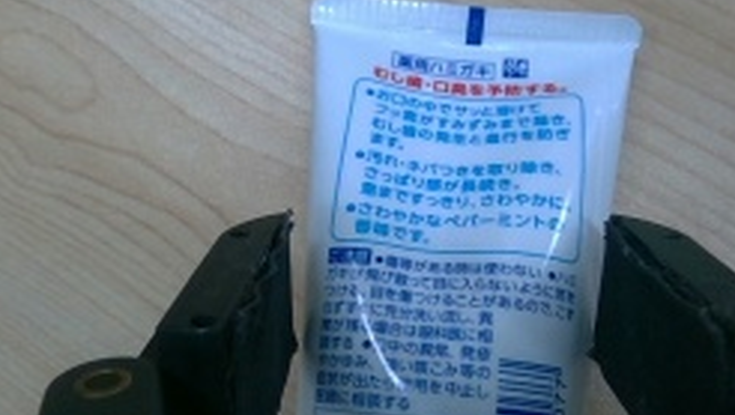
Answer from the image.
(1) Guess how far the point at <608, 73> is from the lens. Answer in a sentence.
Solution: Relative to the camera, the point at <608, 73> sits at a depth of 11.8 cm.
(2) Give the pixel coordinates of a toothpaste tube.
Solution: <461, 297>
